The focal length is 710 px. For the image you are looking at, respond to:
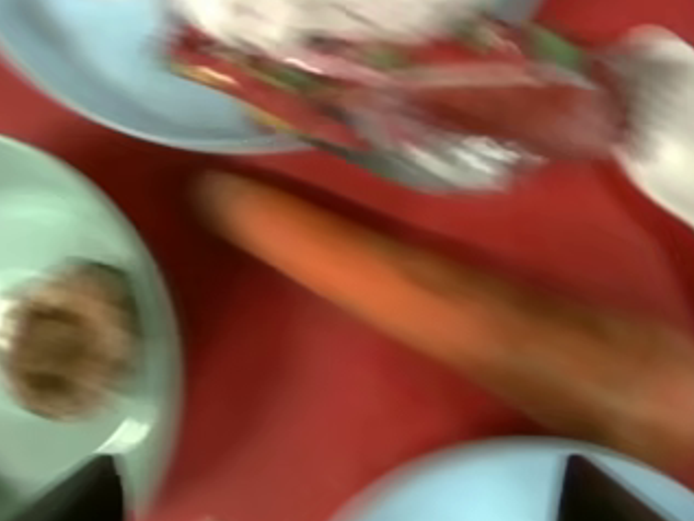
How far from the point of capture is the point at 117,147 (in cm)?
21.6

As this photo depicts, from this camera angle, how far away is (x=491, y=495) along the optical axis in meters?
0.206

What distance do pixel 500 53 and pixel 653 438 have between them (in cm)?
9.9

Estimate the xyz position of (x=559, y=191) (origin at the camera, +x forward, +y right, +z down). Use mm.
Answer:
(205, 61, -20)

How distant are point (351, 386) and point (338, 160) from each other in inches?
2.63

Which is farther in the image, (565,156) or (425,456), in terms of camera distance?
(425,456)

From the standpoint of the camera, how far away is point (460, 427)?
0.685ft

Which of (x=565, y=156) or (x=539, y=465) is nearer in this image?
(x=565, y=156)

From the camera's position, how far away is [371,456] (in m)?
0.211

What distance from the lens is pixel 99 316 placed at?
18.4 cm

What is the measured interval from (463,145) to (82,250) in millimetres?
111

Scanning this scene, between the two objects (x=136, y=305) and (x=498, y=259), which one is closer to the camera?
(x=136, y=305)

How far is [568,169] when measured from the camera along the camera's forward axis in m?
0.204

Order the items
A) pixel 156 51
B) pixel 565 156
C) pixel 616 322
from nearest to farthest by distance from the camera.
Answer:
pixel 565 156
pixel 616 322
pixel 156 51

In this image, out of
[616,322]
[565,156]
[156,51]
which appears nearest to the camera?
[565,156]

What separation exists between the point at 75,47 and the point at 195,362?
0.101 metres

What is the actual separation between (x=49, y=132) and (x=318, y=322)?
10.2 cm

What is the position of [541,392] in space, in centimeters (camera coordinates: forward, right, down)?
(17.7, 4.8, 3.3)

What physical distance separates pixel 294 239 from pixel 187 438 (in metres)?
0.073

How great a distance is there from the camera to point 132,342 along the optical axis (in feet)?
0.611

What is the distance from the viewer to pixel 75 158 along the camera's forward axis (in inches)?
8.54

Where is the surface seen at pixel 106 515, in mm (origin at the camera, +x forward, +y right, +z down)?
(88, -30, 31)

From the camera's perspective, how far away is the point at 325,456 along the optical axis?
213 mm
